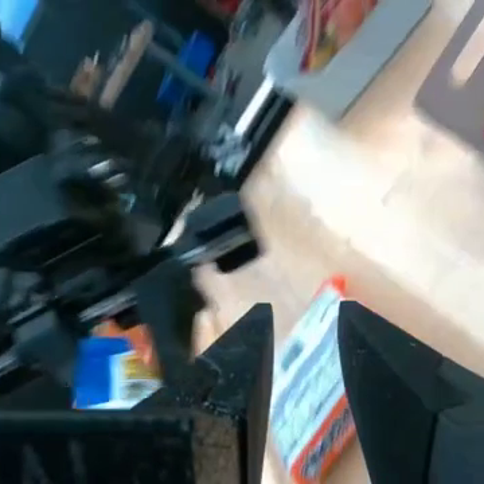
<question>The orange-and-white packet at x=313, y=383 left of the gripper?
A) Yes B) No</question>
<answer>B)</answer>
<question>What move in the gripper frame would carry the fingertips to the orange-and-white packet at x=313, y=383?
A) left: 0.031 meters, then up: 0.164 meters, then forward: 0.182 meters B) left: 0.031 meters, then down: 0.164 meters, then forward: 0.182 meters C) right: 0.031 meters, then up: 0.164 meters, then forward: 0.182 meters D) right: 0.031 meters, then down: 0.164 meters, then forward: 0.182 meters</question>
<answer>D)</answer>
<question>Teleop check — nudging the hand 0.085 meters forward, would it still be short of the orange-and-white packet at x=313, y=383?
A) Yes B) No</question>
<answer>A)</answer>
